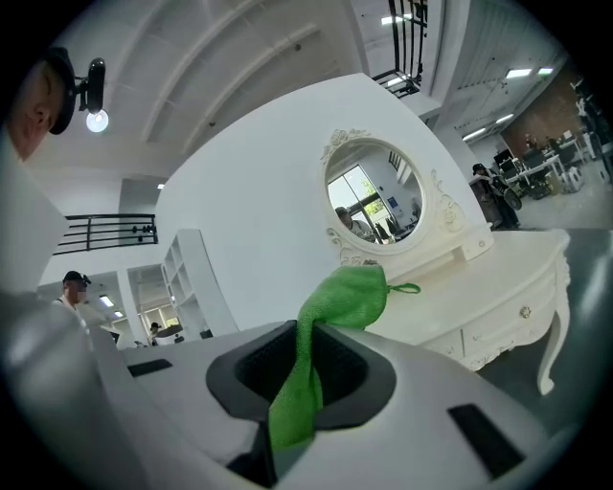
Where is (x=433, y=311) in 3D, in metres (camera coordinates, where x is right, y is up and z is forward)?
(0.485, -0.248, 0.425)

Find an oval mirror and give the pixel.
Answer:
(374,195)

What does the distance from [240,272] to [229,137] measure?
127.4cm

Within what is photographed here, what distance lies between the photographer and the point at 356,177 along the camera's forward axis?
2.355 ft

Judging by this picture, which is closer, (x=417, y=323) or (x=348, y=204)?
(x=417, y=323)

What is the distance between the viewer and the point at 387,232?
2.225ft

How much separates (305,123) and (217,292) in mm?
1575

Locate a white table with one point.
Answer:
[499, 276]

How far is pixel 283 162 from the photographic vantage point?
87.0cm

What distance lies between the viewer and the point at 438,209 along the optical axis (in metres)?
0.528

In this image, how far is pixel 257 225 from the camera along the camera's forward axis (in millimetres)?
991

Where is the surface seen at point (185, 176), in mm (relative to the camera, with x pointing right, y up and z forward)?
(-1614, 935, 1463)

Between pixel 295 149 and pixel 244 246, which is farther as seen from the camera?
pixel 244 246

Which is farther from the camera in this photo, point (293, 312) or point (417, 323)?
point (293, 312)

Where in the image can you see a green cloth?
(343, 300)

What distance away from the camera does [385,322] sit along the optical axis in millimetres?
509

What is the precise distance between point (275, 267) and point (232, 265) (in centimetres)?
46.2

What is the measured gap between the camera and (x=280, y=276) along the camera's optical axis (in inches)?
37.43

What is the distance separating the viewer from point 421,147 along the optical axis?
0.524m

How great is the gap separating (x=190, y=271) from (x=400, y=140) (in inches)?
71.08
